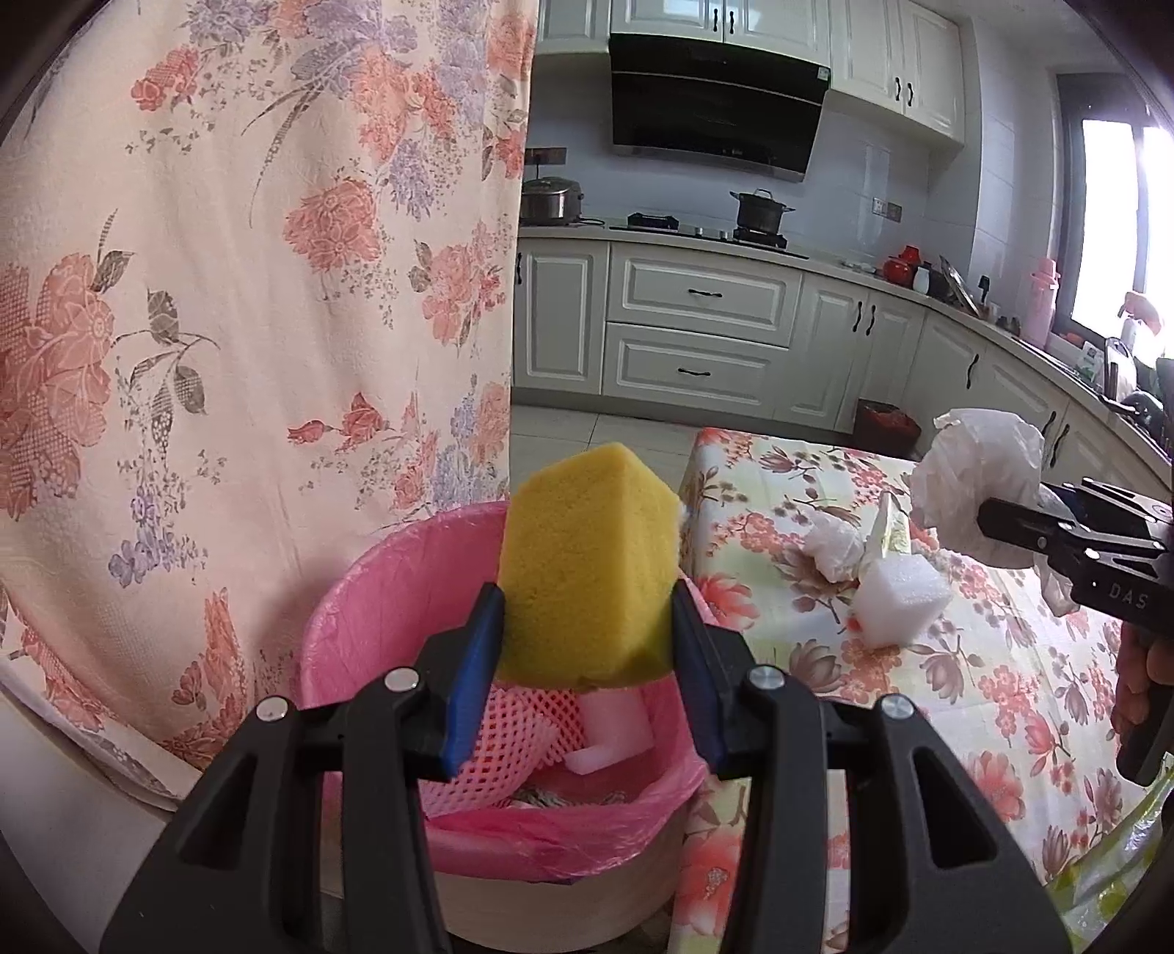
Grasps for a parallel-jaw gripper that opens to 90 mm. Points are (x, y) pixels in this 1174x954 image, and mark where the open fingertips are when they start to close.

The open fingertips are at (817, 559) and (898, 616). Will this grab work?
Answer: No

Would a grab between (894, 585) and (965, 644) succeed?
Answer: No

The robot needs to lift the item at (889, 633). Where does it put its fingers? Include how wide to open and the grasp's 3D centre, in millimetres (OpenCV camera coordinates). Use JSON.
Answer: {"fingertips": [[859, 573], [935, 633]], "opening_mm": 90, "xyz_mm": [261, 100, 302]}

